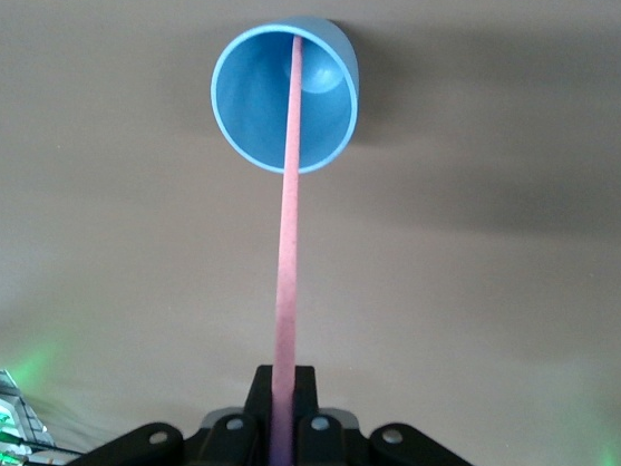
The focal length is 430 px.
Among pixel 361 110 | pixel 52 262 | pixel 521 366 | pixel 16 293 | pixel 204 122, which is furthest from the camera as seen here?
pixel 16 293

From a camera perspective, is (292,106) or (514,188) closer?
(292,106)

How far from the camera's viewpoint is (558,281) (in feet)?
1.269

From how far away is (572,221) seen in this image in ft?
1.151

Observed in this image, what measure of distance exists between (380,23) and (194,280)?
312 millimetres

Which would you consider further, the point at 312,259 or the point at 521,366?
the point at 521,366

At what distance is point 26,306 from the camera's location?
1.781ft

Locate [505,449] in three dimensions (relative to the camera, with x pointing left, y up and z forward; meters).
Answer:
(-0.251, -0.279, 0.546)

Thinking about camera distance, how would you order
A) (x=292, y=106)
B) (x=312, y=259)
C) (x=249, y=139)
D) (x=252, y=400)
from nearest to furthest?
(x=252, y=400), (x=292, y=106), (x=249, y=139), (x=312, y=259)

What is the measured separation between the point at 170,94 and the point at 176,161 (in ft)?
0.196

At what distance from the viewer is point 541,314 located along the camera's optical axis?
0.412 metres

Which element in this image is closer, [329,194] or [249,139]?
[249,139]

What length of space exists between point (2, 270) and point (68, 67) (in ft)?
0.959

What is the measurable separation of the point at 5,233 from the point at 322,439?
1.646 ft

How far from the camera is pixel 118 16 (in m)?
0.321

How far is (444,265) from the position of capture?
0.399 meters

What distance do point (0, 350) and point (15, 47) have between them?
46.0 centimetres

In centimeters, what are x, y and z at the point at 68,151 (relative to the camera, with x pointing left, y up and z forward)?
(22.3, 7.5, 39.8)

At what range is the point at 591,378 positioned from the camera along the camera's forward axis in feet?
1.473

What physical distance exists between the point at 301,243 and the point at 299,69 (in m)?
0.205

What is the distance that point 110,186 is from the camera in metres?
0.413

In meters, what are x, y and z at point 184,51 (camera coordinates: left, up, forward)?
(0.096, 0.138, 0.328)

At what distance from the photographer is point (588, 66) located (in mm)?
285
